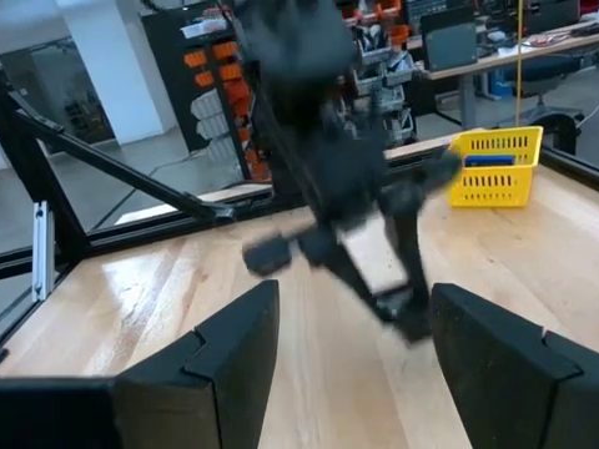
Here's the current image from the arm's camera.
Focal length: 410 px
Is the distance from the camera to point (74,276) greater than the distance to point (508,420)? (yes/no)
yes
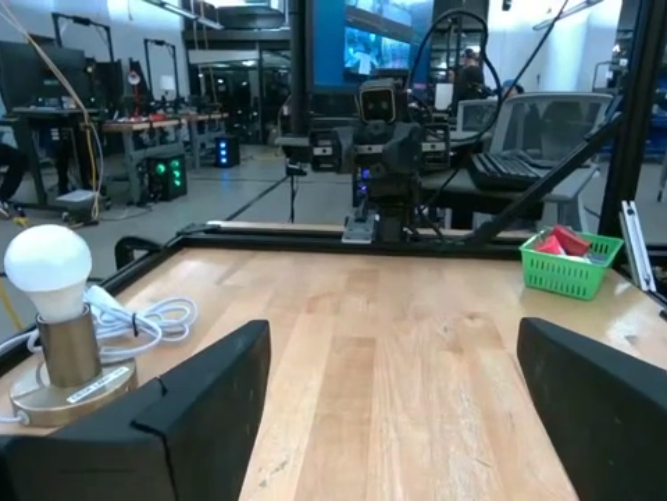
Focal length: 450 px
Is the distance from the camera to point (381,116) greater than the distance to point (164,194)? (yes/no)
no
